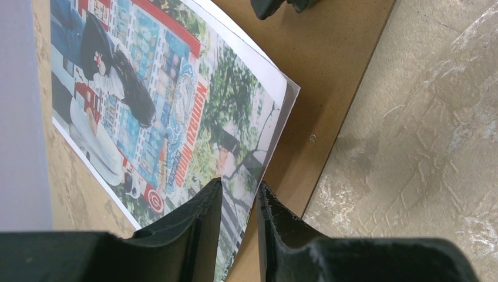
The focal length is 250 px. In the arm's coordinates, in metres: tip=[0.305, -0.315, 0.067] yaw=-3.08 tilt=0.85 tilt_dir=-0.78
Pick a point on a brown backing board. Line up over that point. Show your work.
Brown backing board: pixel (335, 64)
Where the gripper would land: (277, 165)
Gap right in the image ≈ 0.036 m
Gap up in the image ≈ 0.069 m
Image right, in the arm's axes = (cos(yaw), sin(yaw)) = (cos(-3.08), sin(-3.08)) = (-0.998, -0.062)
Image up, in the arm's axes = (-sin(yaw), cos(yaw)) = (0.062, -0.998)
Move = gap right × image right + gap up × image up = 0.036 × (-0.998, -0.062) + 0.069 × (0.062, -0.998) = (-0.032, -0.071) m
New position = tip + move = (0.305, -0.315) + (-0.032, -0.071) = (0.273, -0.386) m
Length of the move = √((-0.032)² + (-0.071)²) = 0.078 m
Already lined up (within 0.02 m)? 0.078 ≥ 0.02, so no
